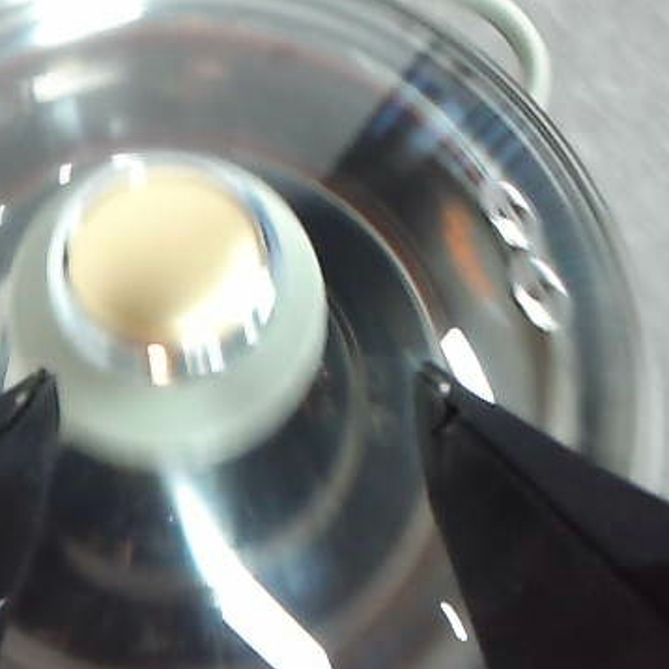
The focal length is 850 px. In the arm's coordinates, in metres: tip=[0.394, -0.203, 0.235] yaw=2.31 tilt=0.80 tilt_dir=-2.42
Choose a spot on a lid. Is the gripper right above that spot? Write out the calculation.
Lid: pixel (195, 180)
Spot straight below the gripper: (231, 455)
Offset right in the picture ≈ -0.008 m
Offset up in the picture ≈ 0.051 m
Picture right, in the arm's axes = (cos(yaw), sin(yaw)) = (cos(2.31), sin(2.31)) = (-0.674, 0.739)
Picture up, in the arm's axes = (-sin(yaw), cos(yaw)) = (-0.739, -0.674)
Move = offset right × picture right + offset up × picture up = -0.008 × (-0.674, 0.739) + 0.051 × (-0.739, -0.674) = (-0.032, -0.040) m
New position = tip + move = (0.394, -0.203) + (-0.032, -0.040) = (0.362, -0.243) m
Distance to move = √((-0.032)² + (-0.040)²) = 0.051 m
Lined up (within 0.02 m)? 0.051 ≥ 0.02, so no
